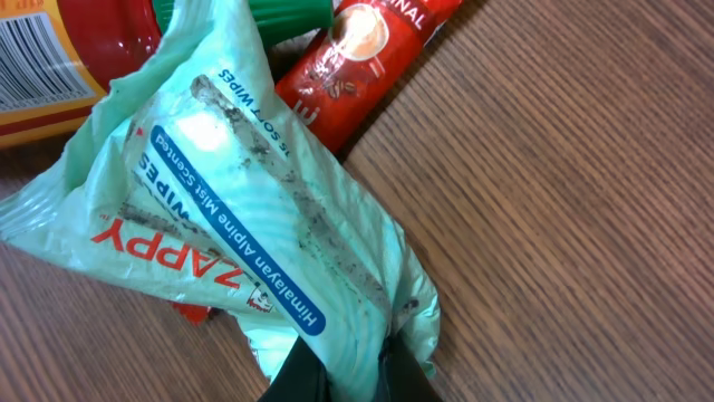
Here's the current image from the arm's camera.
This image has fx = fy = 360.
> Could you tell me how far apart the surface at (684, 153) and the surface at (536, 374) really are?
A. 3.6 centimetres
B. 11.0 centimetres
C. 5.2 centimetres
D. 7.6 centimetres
D.
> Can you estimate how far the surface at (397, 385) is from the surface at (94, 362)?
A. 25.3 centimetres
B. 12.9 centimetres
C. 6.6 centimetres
B.
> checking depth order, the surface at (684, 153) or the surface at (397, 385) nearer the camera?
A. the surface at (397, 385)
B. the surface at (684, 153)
A.
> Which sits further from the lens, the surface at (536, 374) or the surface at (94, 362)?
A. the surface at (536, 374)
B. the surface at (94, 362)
B.
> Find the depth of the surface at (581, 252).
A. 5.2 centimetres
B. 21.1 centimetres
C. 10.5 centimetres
C.
